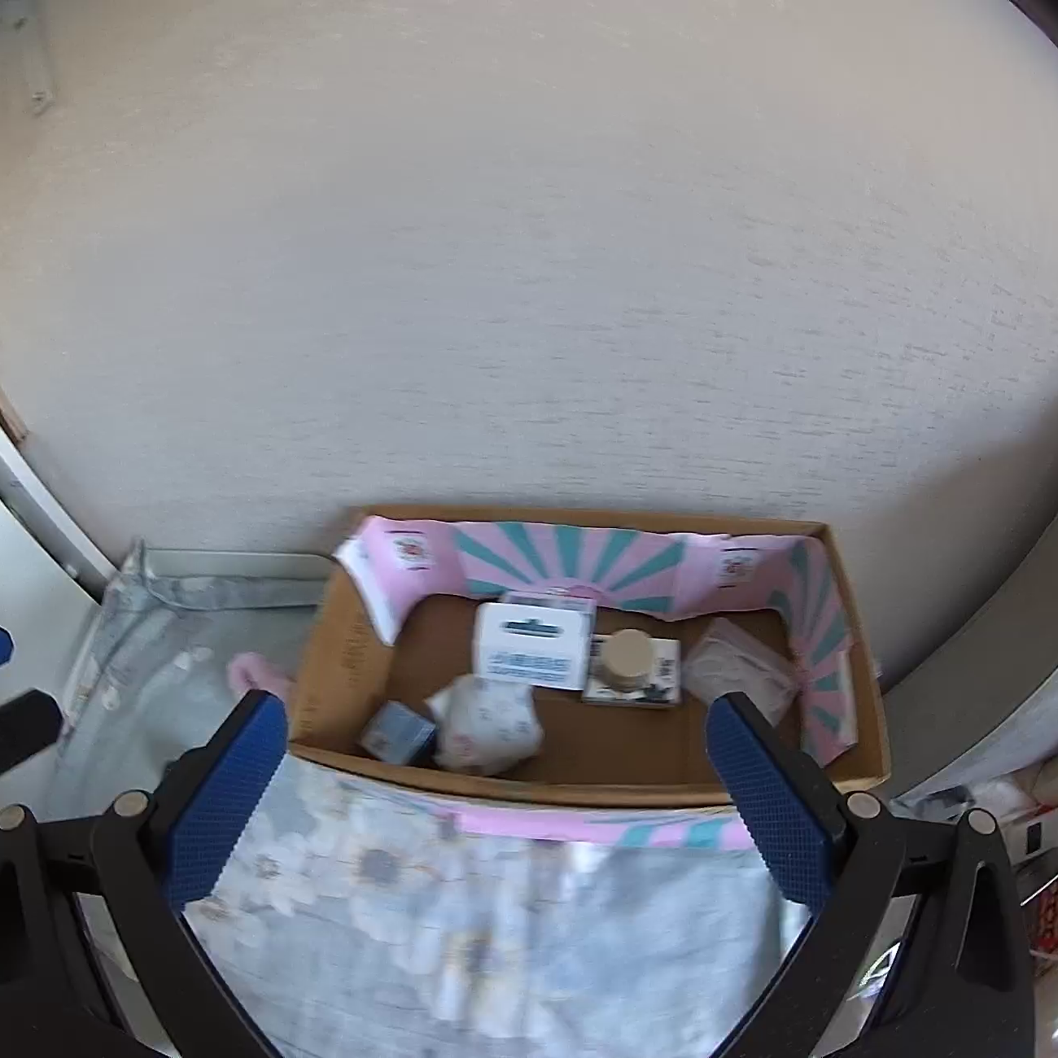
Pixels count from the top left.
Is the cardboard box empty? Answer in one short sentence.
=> No, the cardboard box has several things in it.
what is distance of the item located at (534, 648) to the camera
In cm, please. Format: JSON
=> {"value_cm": 28.0}
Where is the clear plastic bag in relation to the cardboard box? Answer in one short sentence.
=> The clear plastic bag is in the cardboard box, towards its right end.
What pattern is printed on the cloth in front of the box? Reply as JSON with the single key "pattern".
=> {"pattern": "floral"}
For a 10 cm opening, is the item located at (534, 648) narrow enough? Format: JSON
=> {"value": true}
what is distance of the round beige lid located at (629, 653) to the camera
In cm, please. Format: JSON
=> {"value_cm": 28.7}
